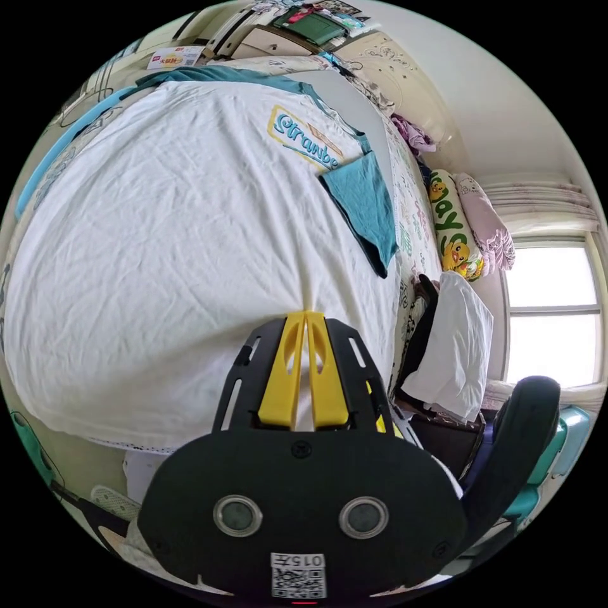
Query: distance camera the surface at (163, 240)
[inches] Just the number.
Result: 3.8
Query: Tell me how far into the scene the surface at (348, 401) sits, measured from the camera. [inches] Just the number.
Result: 2.6
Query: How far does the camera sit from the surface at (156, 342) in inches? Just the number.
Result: 3.6
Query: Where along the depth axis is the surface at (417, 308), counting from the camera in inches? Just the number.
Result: 17.8
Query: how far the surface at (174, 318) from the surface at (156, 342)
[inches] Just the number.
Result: 0.8
